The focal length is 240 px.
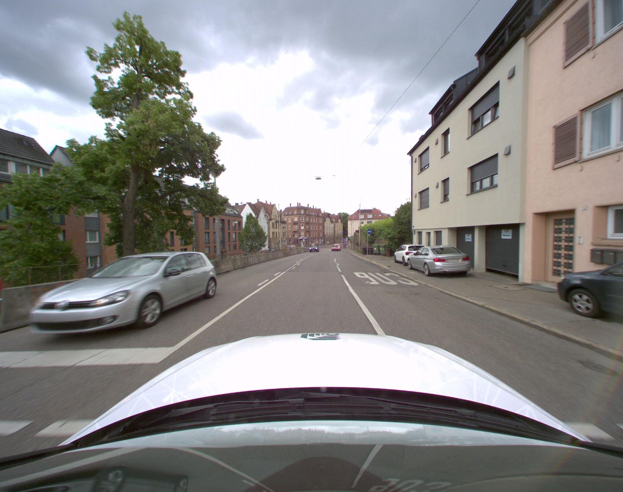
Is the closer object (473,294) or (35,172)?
(473,294)

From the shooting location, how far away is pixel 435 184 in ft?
51.9

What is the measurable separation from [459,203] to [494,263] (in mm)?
3668

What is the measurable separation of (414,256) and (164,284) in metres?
12.0

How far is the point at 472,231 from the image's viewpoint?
495 inches

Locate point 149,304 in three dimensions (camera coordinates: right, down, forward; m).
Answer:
(-3.21, 1.14, 4.78)

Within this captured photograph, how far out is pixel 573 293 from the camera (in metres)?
5.03

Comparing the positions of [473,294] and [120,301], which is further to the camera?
[473,294]

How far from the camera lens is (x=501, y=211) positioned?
9.44 meters

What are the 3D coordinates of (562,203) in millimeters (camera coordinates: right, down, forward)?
(7755, -1295, 7105)

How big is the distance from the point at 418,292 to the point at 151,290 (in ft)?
23.4

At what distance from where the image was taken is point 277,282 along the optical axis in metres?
9.52

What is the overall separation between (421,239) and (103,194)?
66.8 ft

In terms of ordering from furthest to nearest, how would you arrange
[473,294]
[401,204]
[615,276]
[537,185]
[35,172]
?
[401,204] → [35,172] → [537,185] → [473,294] → [615,276]

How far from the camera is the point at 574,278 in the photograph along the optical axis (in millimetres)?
4921

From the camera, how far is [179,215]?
1545 centimetres

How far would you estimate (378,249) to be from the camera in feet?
101

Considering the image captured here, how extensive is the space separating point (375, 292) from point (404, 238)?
18.0 m

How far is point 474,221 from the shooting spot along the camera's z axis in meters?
11.3

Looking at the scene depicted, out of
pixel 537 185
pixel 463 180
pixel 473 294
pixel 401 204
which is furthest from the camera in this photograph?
pixel 401 204

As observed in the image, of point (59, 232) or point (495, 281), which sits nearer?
point (495, 281)

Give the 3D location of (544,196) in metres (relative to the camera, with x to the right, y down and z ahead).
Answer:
(7.79, -1.62, 7.70)

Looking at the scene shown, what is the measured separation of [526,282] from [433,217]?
867 centimetres
